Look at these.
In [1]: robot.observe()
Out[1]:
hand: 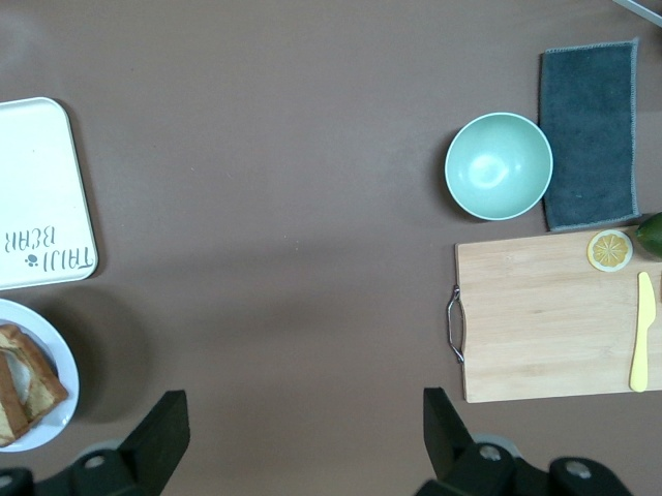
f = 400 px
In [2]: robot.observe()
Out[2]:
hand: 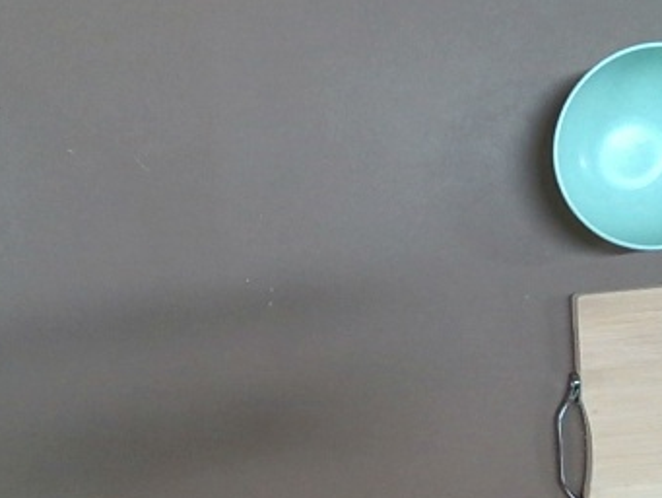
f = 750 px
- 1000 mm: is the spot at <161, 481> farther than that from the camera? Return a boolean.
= false
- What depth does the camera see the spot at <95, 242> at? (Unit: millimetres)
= 575
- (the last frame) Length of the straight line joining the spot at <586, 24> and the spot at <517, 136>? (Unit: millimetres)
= 92
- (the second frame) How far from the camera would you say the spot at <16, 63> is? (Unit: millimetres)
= 571
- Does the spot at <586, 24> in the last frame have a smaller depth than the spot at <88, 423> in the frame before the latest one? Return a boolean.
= true
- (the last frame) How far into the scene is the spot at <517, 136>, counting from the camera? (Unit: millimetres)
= 551
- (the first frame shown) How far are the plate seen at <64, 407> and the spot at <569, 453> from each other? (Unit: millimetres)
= 742
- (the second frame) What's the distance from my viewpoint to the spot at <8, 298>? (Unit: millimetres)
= 582
